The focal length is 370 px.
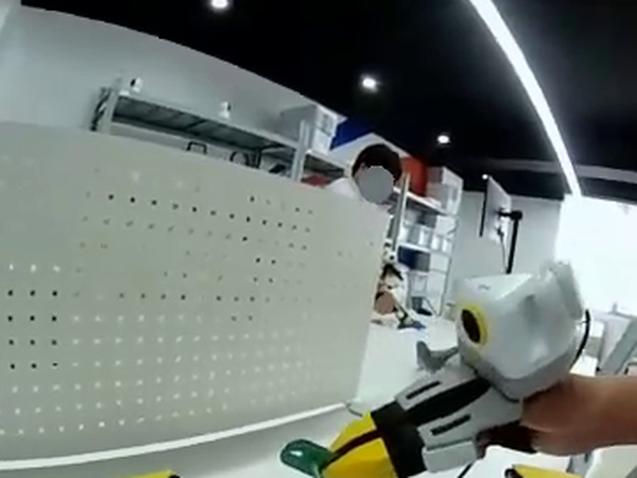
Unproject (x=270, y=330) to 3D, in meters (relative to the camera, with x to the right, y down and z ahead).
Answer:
(-0.069, 0.129, 0.516)

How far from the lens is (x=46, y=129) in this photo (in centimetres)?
29.1

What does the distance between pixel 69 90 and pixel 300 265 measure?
2.651 m

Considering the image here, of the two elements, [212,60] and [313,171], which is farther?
[313,171]

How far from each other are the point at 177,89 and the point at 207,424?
2.920m

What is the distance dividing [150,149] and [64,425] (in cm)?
32.6

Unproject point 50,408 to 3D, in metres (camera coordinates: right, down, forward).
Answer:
(-0.301, 0.169, 0.301)

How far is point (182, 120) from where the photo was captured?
244.9 cm

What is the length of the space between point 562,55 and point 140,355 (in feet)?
11.512

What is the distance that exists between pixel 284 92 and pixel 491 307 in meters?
3.663

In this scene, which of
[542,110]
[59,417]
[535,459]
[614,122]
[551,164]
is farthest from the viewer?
[551,164]

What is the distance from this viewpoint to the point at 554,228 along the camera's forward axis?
495.2 cm

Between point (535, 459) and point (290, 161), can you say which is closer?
point (535, 459)

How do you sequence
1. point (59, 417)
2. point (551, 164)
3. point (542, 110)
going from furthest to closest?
point (551, 164) → point (542, 110) → point (59, 417)

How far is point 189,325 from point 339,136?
3.913m

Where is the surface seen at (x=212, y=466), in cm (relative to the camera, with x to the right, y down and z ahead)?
(-13.7, 27.5, 38.6)

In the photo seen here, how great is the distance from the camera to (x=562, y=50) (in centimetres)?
235.4

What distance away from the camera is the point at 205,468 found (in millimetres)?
379

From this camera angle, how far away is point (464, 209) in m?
5.340

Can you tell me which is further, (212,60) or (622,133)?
(622,133)

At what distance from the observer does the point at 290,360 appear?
0.546m

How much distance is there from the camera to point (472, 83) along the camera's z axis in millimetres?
3415

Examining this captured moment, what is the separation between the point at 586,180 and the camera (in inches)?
176.64
